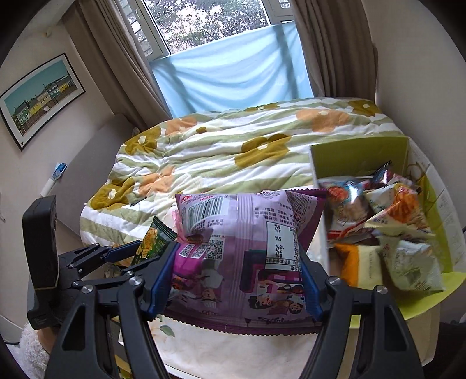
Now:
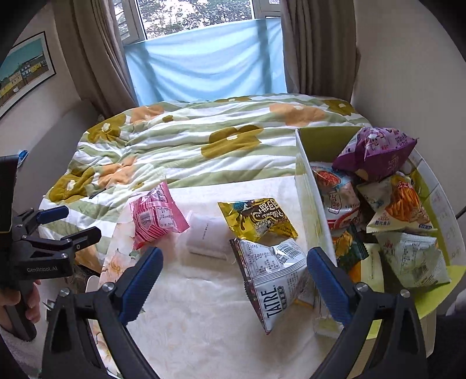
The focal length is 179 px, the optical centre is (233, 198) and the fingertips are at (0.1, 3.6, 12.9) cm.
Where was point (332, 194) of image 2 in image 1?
[340, 209]
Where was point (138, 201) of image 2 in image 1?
[180, 208]
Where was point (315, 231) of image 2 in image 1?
[324, 237]
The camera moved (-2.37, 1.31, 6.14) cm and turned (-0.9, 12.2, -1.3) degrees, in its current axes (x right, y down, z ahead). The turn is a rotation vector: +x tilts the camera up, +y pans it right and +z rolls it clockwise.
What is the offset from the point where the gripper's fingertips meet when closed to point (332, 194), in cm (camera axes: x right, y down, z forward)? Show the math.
Same point in image 1: (340, 209)
Lens distortion: too large to triangulate
Depth by eye ≈ 23.8 cm
Right of the camera ≈ 14.8 cm
Down from the camera ≈ -0.6 cm
Offset = (right, down, depth) - fingertips = (14.8, -0.6, 23.8) - (0.1, 3.6, 12.9) = (14.7, -4.2, 10.9) cm
Between the fingers? no
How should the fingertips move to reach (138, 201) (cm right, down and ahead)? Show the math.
Same point in image 1: (180, 208)
Lens distortion: too large to triangulate
Depth by eye ≈ 29.6 cm
Right of the camera ≈ -17.5 cm
Down from the camera ≈ 0.4 cm
Offset = (right, down, depth) - fingertips = (-17.5, 0.4, 29.6) - (0.1, 3.6, 12.9) = (-17.6, -3.2, 16.7) cm
Between the fingers? no
